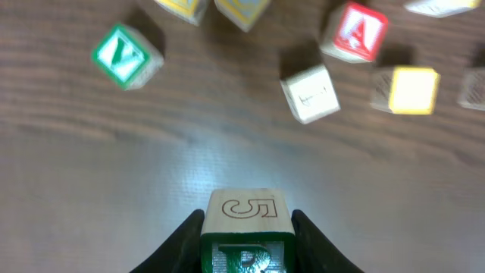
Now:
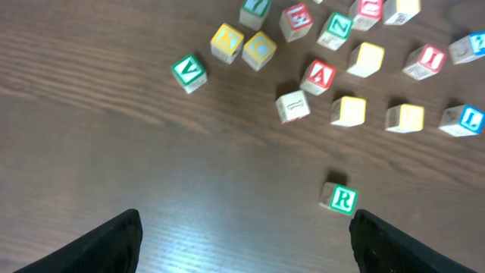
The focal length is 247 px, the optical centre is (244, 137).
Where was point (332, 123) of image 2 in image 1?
[374, 106]
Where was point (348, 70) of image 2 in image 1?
[409, 6]
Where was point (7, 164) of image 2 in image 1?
out of view
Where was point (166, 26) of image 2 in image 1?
out of view
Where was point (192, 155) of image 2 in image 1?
[166, 176]
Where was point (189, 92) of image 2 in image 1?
[138, 85]
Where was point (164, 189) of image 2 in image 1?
[138, 222]
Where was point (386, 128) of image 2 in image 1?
[460, 102]
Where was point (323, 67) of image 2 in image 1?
[363, 19]
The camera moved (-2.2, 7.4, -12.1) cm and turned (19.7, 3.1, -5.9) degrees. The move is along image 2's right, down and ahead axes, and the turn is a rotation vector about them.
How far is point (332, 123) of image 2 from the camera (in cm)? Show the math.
Same point in image 1: (374, 106)
Lens distortion: small
With the camera's turn undone = (374, 106) rotated by (-19.7, -3.1, 5.9) degrees = (358, 205)
Shift in y = 205 - 123 = 82 px
Pixels from centre = 205 - 137 = 68 px
Depth = (focal length * move down - pixels from centre * move ahead) / shift = (247 * 7.4 - 68 * (-12.1)) / 82 = (1827.8 - (-822.8)) / 82 = 2650.6 / 82 = 32.3 cm
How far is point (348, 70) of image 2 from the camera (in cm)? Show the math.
Same point in image 1: (409, 6)
Lens distortion: small
With the camera's turn undone = (409, 6) rotated by (-19.7, -3.1, 5.9) degrees = (383, 118)
Shift in y = 118 - 70 = 48 px
Pixels from centre = 118 - 137 = -19 px
Depth = (focal length * move down - pixels from centre * move ahead) / shift = (247 * 7.4 - (-19) * (-12.1)) / 48 = (1827.8 - 229.9) / 48 = 1597.9 / 48 = 33.3 cm
